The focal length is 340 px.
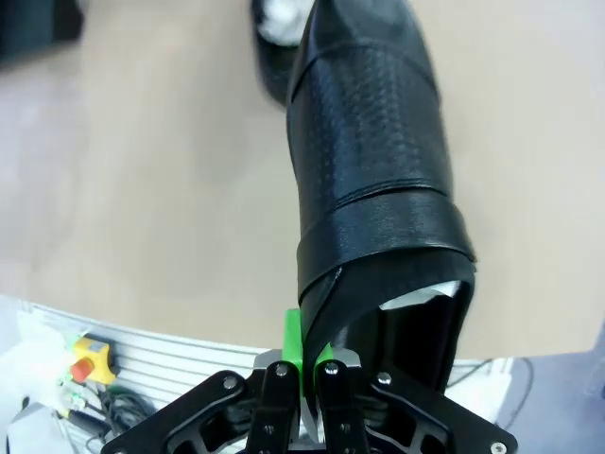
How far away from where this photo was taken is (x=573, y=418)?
1080mm

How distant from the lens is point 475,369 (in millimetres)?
503

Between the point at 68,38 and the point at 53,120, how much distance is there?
4.61 inches

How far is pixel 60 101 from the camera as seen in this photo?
0.364 metres

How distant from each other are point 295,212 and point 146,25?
29.7 cm

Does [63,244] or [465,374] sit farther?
[465,374]

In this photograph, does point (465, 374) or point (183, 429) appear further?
point (465, 374)

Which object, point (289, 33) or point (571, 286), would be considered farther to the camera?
point (571, 286)

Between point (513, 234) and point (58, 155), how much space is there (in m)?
0.587

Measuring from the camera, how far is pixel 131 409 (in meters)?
0.586

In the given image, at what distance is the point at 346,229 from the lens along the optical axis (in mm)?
110

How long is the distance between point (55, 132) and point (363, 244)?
471mm

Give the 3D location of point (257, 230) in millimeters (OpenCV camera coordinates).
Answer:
(-48, -4, 370)

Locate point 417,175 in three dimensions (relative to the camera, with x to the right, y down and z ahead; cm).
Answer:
(4.0, -2.0, 11.4)

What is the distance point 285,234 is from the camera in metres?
0.368

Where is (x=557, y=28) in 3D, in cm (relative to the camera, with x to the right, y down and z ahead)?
(31.7, -25.5, 28.4)

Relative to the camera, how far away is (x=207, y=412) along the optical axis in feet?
0.276

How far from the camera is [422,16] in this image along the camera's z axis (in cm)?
30.6

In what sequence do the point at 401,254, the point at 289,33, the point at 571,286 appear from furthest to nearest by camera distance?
the point at 571,286 > the point at 289,33 > the point at 401,254

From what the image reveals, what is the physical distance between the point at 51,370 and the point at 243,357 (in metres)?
0.411

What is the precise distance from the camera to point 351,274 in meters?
0.105

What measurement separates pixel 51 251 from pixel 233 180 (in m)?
0.307

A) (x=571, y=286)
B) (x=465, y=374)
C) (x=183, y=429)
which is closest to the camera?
(x=183, y=429)
